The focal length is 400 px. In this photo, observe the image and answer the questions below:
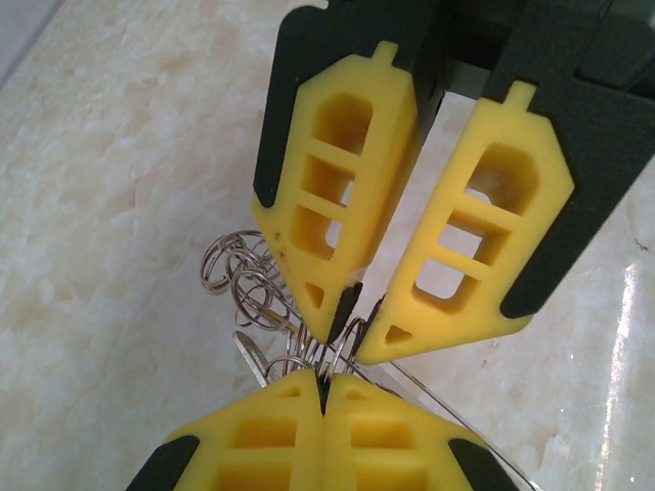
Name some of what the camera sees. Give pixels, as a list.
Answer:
- keyring (246, 281)

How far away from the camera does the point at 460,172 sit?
71mm

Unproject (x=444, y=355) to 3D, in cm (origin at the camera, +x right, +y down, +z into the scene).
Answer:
(8.1, 7.0, 26.2)

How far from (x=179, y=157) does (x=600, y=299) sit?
35.3cm

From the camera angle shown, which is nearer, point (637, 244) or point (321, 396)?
point (321, 396)

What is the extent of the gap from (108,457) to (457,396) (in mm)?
248

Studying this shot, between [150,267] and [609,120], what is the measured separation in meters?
0.335

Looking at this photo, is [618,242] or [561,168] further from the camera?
[618,242]

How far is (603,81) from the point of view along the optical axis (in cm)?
6.0

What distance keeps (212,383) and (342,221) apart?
0.806ft

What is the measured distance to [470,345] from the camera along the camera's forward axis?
0.855 ft

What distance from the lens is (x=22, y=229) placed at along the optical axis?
38.4 cm

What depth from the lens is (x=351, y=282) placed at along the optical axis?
92 millimetres

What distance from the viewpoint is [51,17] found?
1.657 feet

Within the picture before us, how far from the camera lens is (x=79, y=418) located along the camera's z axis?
11.89 inches

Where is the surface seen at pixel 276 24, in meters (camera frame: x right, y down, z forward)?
(-0.045, -0.232, 0.412)

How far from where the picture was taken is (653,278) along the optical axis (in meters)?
0.252

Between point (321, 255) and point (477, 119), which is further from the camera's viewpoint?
point (321, 255)
